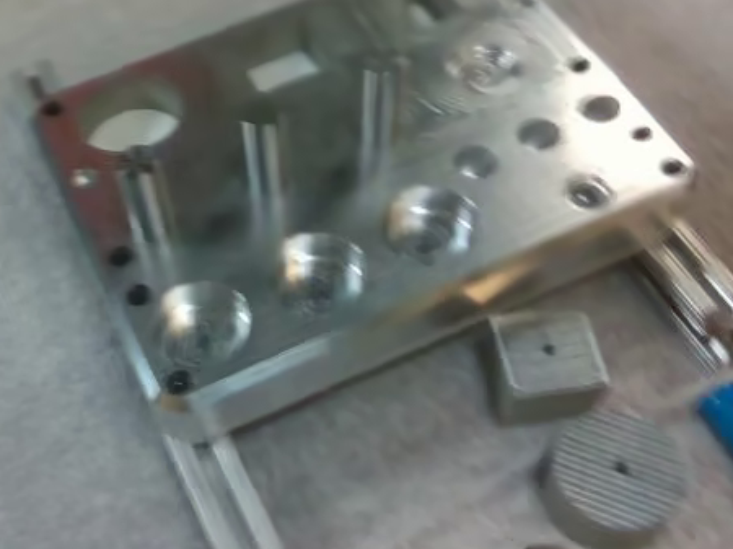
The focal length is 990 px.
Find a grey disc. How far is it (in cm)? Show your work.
Location: (614, 476)
Edges: (569, 537), (654, 424)
Apparent size = √((654 − 569)² + (537 − 424)²) = 141 px
Actual size ≈ 5.5 cm
Depth = focal length × actual size ÷ apparent size = 990 × 5.5 ÷ 141 = 38.6 cm
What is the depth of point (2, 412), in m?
0.449
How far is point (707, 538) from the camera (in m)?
0.390
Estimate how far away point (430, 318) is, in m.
0.405
